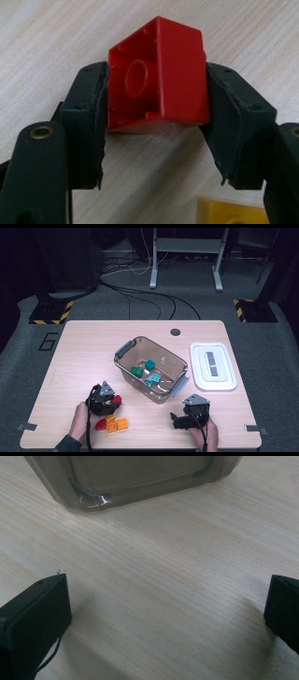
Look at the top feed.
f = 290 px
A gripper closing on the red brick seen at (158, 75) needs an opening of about 3.1 centimetres.
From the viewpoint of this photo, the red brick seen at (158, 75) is 7.9 centimetres away.
